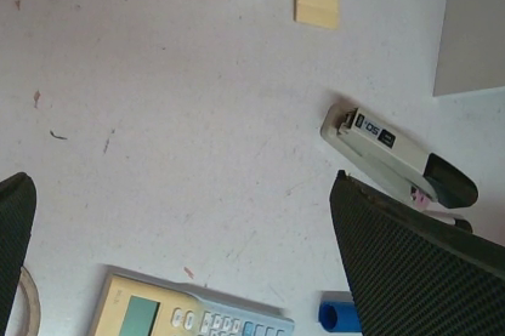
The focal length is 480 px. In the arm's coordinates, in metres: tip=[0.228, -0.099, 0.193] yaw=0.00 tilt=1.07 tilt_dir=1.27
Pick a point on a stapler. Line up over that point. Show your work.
Stapler: pixel (412, 175)
Going straight down, the gripper lands at: (47, 183)
Offset right in the image ≈ 0.303 m
Offset up in the image ≈ 0.006 m
Image right, in the arm's axes = (cos(yaw), sin(yaw)) = (cos(0.00), sin(0.00)) = (1.000, 0.000)
Image up, in the arm's axes = (-sin(yaw), cos(yaw)) = (0.000, 1.000)
Move = offset right × image right + offset up × image up = 0.303 × (1.000, 0.000) + 0.006 × (0.000, 1.000) = (0.303, 0.006) m
New position = tip + move = (0.228, -0.099) + (0.303, 0.006) = (0.531, -0.093) m
Distance to move = √(0.303² + 0.006²) = 0.303 m
Lined up to begin with (within 0.02 m)? 0.303 ≥ 0.02, so no
